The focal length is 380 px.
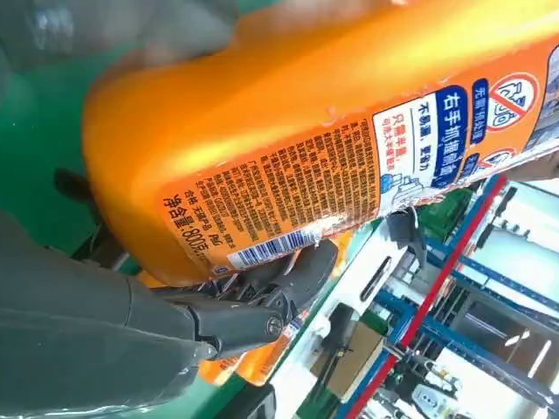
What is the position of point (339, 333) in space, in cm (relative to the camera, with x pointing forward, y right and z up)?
(96.9, 14.9, -31.5)

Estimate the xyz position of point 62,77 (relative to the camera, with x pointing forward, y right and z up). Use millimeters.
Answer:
(197, -119, 73)

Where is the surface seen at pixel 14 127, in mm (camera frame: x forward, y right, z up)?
(189, -142, 44)

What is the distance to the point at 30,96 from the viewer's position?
0.19 metres

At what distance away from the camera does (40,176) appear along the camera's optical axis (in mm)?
214

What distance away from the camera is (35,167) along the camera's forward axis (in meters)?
0.21

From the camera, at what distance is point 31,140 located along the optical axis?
200 mm

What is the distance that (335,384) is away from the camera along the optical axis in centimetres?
110.7

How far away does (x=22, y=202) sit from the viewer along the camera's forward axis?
212 millimetres

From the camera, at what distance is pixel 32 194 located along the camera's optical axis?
215mm

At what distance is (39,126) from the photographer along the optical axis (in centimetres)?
20.0

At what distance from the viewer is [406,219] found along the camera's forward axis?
95.8cm
